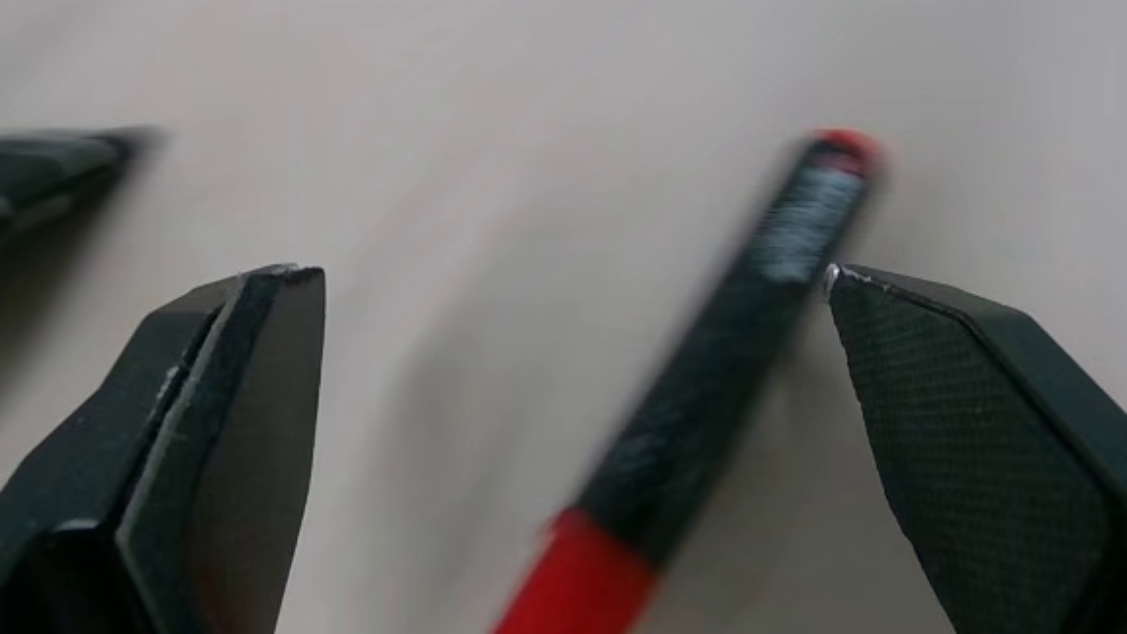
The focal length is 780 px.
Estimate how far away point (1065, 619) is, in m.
0.061
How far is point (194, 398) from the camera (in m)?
0.063
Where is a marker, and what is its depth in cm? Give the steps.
Location: (615, 539)
Edge pixels: (646, 394), (733, 446)
Span in pixels = √((733 − 646)² + (446 − 394)²) = 101 px
Physical span ≈ 1.5 cm
Distance from the camera = focal length × physical span / span in pixels = 780 × 1.5 / 101 = 11.6 cm
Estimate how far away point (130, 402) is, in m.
0.062
